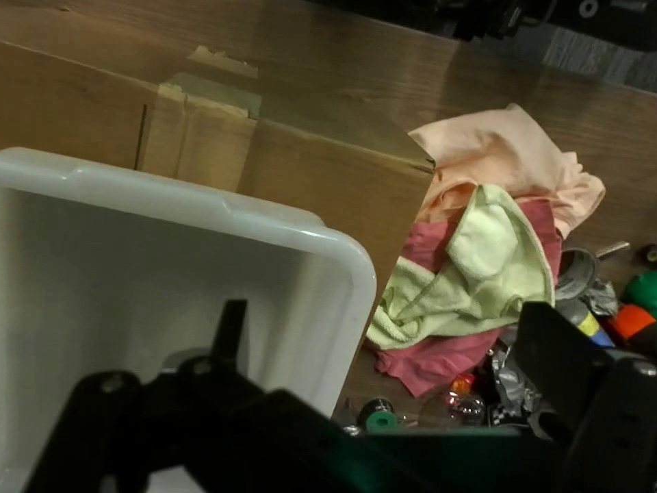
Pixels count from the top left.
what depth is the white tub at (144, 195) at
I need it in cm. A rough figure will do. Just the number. 25
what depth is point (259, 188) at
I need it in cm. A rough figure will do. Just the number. 36
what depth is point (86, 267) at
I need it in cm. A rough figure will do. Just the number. 37
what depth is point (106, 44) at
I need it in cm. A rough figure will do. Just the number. 41
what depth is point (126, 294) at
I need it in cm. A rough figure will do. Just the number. 38
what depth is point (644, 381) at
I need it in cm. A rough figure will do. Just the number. 12
